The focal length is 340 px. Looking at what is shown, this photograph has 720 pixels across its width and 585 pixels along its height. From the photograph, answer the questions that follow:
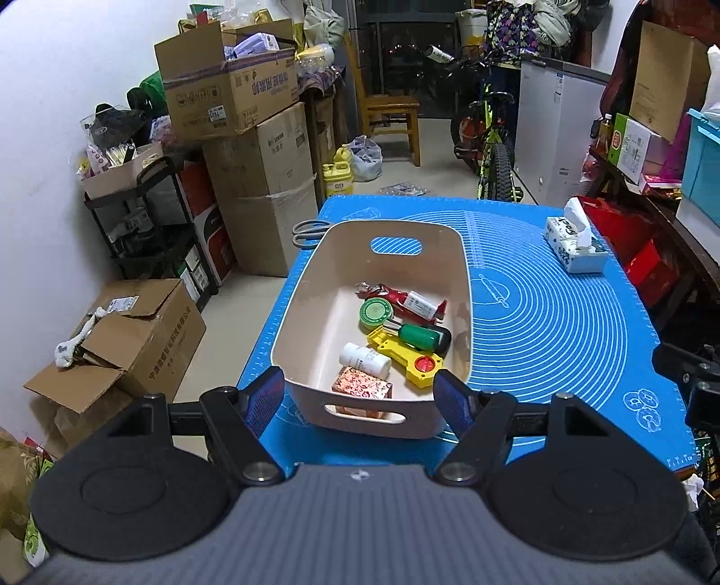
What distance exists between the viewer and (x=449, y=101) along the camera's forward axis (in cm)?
287.1

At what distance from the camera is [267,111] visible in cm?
98.1

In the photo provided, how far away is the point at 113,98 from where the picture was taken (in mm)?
886

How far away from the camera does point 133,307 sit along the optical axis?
3.014ft

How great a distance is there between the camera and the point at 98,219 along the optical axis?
935mm

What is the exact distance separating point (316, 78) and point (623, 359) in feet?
4.643

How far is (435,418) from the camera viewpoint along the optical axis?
12.45 inches

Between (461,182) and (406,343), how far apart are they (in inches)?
69.20

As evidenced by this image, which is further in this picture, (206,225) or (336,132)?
(336,132)

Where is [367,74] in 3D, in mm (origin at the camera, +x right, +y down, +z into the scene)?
(47, -1917, 2477)

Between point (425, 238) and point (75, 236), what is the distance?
118.9 centimetres

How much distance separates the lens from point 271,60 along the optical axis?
91.9cm

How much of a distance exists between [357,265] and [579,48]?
2.319 m

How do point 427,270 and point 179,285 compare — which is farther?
point 179,285

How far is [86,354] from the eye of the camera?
2.421 feet

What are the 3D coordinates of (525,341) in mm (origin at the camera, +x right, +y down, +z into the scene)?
(248, 71, 465)

